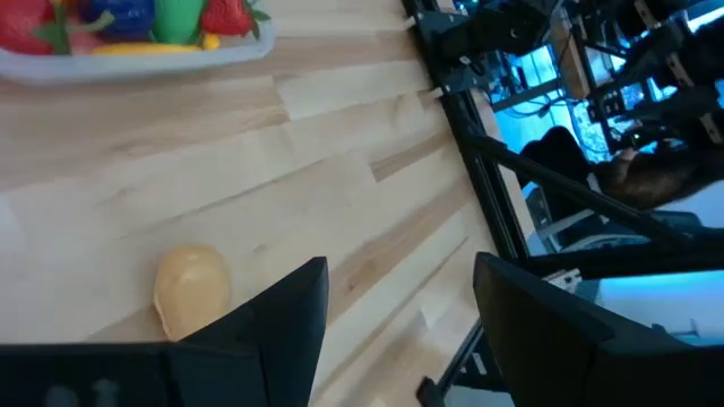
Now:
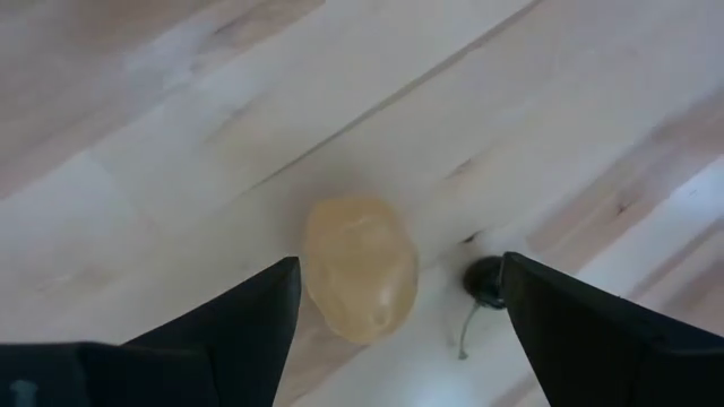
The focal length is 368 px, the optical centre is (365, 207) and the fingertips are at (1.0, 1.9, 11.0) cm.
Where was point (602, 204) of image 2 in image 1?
[342, 280]
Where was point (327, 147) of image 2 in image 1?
[178, 223]
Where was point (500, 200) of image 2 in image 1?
[280, 272]
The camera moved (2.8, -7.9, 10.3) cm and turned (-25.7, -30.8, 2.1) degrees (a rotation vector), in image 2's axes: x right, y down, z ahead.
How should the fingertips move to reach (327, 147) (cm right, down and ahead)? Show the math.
Same point in image 1: (178, 223)
Lens distortion: small
Corrected for the turn = (178, 223) rotated by (25.7, 30.8, -2.1) degrees = (385, 56)
Parallax in y = 56 - 147 = -91 px
Pixels from centre = 56 - 207 = -151 px
Depth = (focal length × move down - pixels from centre × move ahead) / parallax = (368 × (-7.9) - (-151) × 10.3) / (-91) = (-2907.2 - (-1555.3)) / (-91) = -1351.9 / (-91) = 14.9 cm
Right of the camera = (x - centre x) × depth / focal length = (327 - 365) × 14.9 / 368 = -1.5 cm
Down from the camera = (y - centre y) × depth / focal length = (147 - 207) × 14.9 / 368 = -2.4 cm
Offset = (right, down, depth) - fingertips = (-1.5, -2.4, 14.9) - (1.0, 1.9, 11.0) = (-2.5, -4.3, 3.9) cm
Between the fingers? no
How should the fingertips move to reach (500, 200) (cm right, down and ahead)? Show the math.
Same point in image 1: (280, 272)
Lens distortion: small
Corrected for the turn = (280, 272) rotated by (25.7, 30.8, -2.1) degrees = (486, 98)
Parallax in y = 98 - 200 = -102 px
Pixels from centre = 98 - 207 = -109 px
Depth = (focal length × move down - pixels from centre × move ahead) / parallax = (368 × (-7.9) - (-109) × 10.3) / (-102) = (-2907.2 - (-1122.7)) / (-102) = -1784.5 / (-102) = 17.5 cm
Right of the camera = (x - centre x) × depth / focal length = (500 - 365) × 17.5 / 368 = 6.4 cm
Down from the camera = (y - centre y) × depth / focal length = (200 - 207) × 17.5 / 368 = -0.3 cm
Offset = (right, down, depth) - fingertips = (6.4, -0.3, 17.5) - (1.0, 1.9, 11.0) = (5.4, -2.2, 6.5) cm
Between the fingers? no
